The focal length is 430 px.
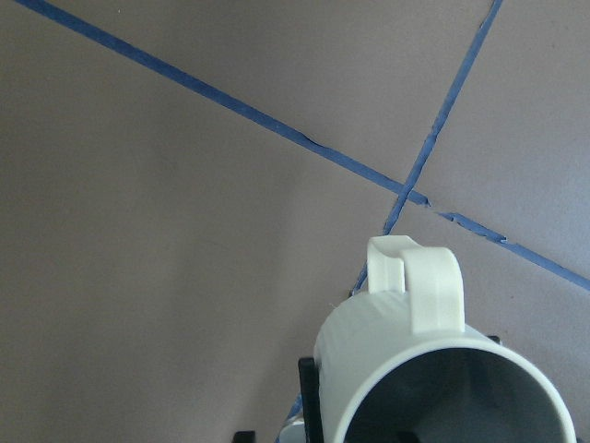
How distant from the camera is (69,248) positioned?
35.1cm

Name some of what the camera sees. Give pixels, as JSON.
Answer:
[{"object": "cup", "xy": [406, 369]}]

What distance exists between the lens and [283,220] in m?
0.384

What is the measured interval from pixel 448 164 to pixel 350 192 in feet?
0.327

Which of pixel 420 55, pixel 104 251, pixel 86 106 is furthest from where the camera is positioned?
pixel 420 55

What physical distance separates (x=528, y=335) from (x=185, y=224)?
38.0 centimetres

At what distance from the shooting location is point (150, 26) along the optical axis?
13.13 inches

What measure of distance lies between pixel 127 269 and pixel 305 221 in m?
0.159

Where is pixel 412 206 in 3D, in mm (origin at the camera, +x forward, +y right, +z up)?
(407, 111, 17)

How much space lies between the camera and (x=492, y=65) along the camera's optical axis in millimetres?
397

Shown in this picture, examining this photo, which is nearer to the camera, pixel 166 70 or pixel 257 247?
pixel 166 70

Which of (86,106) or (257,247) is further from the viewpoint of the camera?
(257,247)

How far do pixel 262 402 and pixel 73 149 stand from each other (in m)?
0.282

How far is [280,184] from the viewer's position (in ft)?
1.238

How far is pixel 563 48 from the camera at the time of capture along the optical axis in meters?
0.409

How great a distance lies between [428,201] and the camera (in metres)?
0.410

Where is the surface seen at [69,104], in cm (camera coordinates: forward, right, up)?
(33.2, -17.5, 9.3)

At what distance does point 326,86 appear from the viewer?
37.0 centimetres
